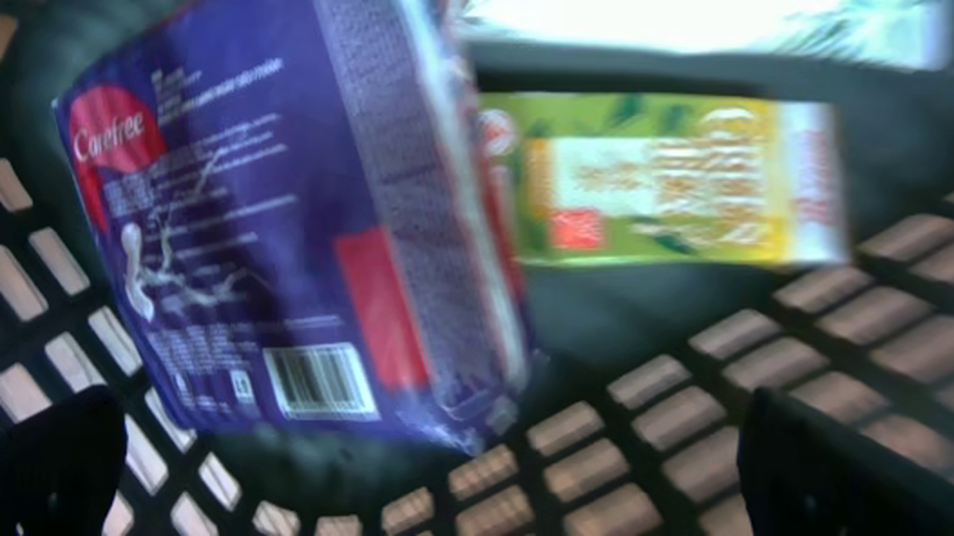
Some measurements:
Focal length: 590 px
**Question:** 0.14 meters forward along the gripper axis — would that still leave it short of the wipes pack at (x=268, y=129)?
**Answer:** No

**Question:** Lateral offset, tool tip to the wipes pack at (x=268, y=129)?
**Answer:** Left: 36 millimeters

